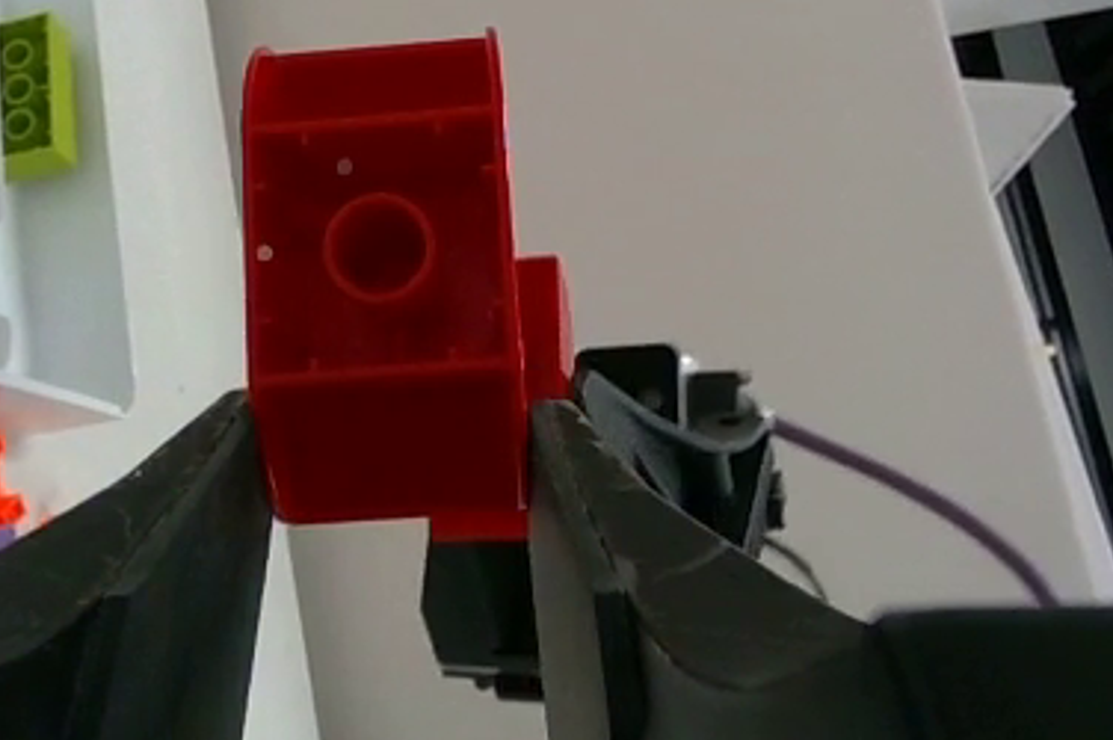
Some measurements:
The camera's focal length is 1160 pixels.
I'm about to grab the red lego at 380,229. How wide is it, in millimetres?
32 mm

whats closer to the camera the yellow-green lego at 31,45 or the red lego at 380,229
the red lego

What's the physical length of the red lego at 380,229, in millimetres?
58 mm

